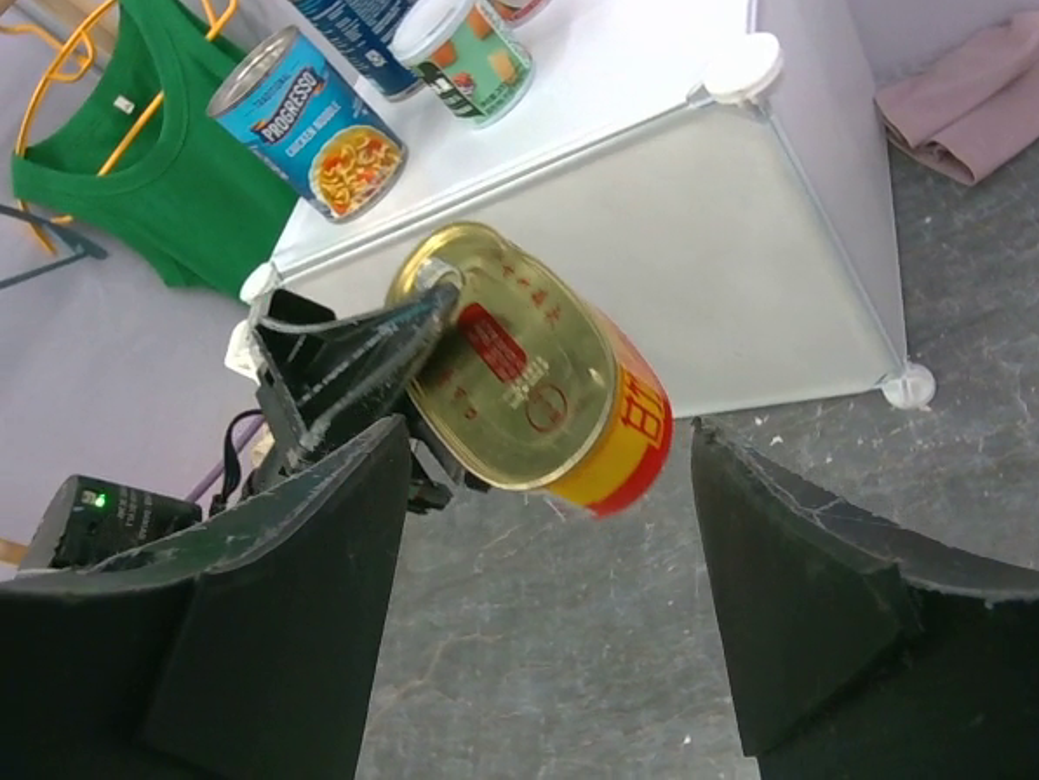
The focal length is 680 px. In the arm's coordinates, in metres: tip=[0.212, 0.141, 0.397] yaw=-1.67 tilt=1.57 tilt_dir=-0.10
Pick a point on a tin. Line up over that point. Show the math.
Tin: pixel (535, 389)
Where the gripper would land: (942, 727)
Error right in the image: about -0.038 m
Error up in the image: about 0.058 m
Image right, in the arm's axes = (cos(yaw), sin(yaw)) = (cos(-1.67), sin(-1.67)) = (-0.099, -0.995)
Image up, in the arm's axes = (-sin(yaw), cos(yaw)) = (0.995, -0.099)
Move = error right * image right + error up * image up = -0.038 * (-0.099, -0.995) + 0.058 * (0.995, -0.099) = (0.061, 0.032) m
Goal = tip + move = (0.212, 0.141) + (0.061, 0.032) = (0.273, 0.173) m
Distance to move = sqrt(0.061^2 + 0.032^2) = 0.069 m
Lined up to begin with (within 0.02 m)? 0.069 >= 0.02, so no
